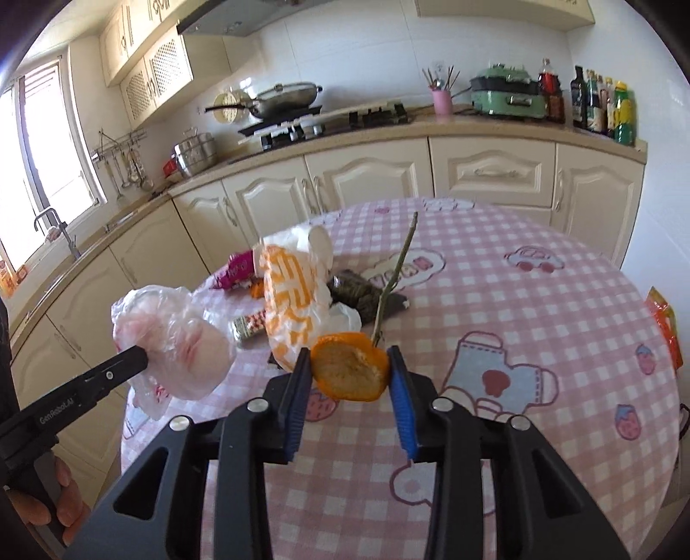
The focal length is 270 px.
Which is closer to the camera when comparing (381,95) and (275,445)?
(275,445)

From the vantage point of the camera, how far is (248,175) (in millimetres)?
893

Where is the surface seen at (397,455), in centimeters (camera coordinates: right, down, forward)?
(2.9, 9.9, 13.3)

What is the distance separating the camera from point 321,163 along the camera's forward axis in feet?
2.597

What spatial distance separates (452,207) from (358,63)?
3.661 feet

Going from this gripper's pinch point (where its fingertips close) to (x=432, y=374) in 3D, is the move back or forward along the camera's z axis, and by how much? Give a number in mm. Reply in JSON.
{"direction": "forward", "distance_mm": 41}

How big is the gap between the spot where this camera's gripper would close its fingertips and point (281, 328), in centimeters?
6.2

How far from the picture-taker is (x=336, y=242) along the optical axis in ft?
1.118

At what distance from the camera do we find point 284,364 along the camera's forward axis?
162mm

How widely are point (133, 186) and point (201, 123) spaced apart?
61.7 cm

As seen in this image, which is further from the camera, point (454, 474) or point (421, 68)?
point (421, 68)

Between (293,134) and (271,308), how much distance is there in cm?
90.5

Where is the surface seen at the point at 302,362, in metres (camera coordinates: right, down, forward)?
(-0.018, 0.030, 0.104)

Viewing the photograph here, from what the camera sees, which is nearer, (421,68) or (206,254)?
(421,68)

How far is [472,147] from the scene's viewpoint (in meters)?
0.616

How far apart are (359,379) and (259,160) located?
93.9cm

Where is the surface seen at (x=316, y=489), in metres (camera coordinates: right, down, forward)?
(-0.018, 0.119, 0.125)

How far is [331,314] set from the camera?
184 mm

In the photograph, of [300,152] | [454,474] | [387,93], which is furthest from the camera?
[387,93]

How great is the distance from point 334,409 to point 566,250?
0.291m

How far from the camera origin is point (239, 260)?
28.9 centimetres

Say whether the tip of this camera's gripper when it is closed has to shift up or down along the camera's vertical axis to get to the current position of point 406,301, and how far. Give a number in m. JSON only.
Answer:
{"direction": "up", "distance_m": 0.025}

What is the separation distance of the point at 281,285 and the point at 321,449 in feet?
0.396

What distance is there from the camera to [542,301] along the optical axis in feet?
0.617

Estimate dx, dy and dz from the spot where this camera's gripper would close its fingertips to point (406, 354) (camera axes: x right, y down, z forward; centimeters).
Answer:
(4.3, 1.2, 6.0)

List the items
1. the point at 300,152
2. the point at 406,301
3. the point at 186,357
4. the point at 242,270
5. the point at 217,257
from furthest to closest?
the point at 217,257
the point at 300,152
the point at 242,270
the point at 406,301
the point at 186,357

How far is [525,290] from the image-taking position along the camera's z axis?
203 millimetres
